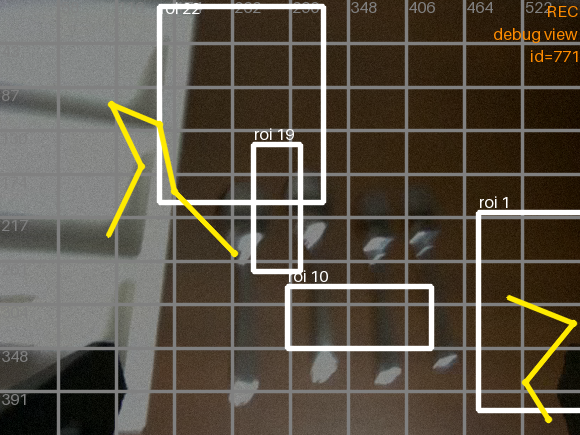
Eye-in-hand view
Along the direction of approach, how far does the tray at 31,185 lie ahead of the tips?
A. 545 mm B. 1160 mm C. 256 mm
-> C
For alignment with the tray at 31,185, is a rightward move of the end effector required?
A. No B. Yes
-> A
